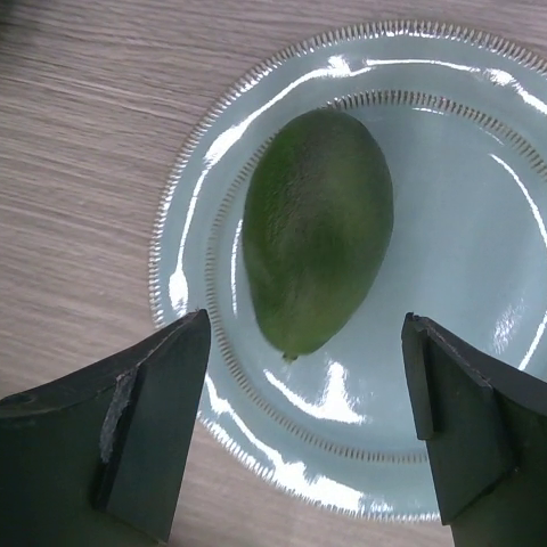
Width-wise, the green avocado comes in at 2 inches.
When the plate and the green avocado are compared by camera distance, the farther is the plate.
The actual length of the green avocado is close to 4 inches.
